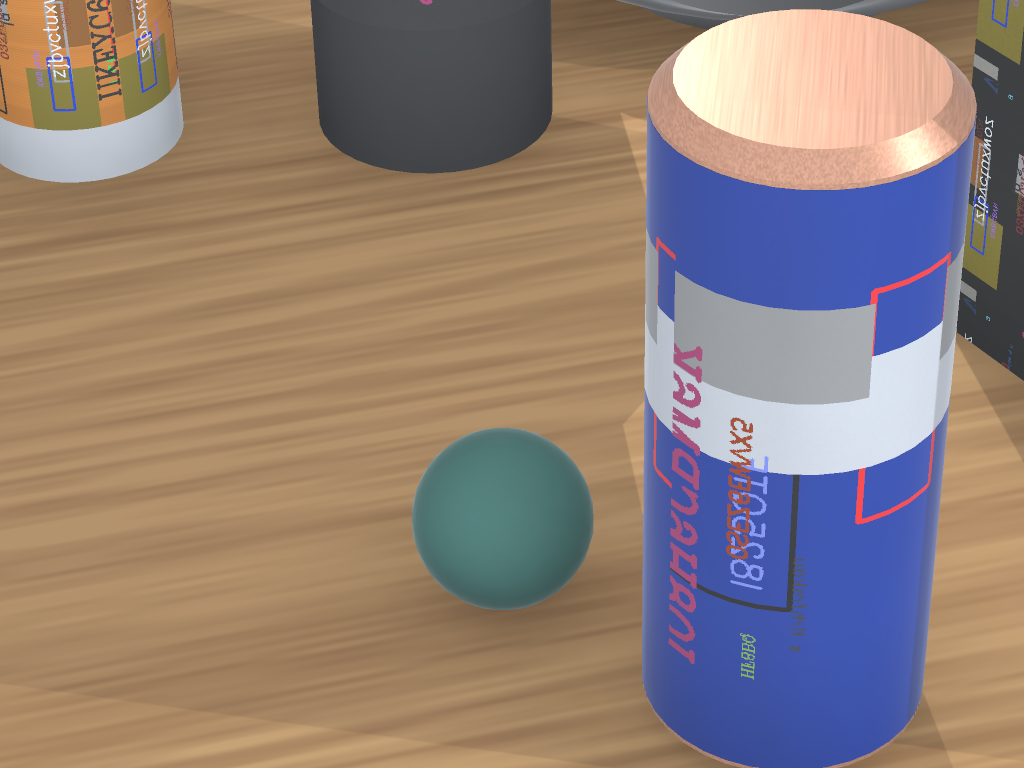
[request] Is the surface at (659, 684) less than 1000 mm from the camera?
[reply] Yes
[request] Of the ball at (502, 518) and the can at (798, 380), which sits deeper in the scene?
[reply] Of the ball at (502, 518) and the can at (798, 380), the more remote from the camera is the ball.
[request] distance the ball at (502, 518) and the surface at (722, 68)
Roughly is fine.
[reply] The real-world distance between the ball at (502, 518) and the surface at (722, 68) is approximately 112 mm.
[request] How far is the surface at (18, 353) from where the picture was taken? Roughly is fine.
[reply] The camera's distance to the surface at (18, 353) comes out to 606 mm.
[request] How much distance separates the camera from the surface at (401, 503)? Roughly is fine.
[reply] As far as I can tell, the surface at (401, 503) is 559 mm from the camera.
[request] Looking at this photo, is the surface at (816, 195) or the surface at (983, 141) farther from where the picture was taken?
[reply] Between the surface at (816, 195) and the surface at (983, 141), the object deeper in the scene is the surface at (983, 141).
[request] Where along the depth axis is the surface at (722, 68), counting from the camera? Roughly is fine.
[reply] The depth of the surface at (722, 68) is 434 mm.
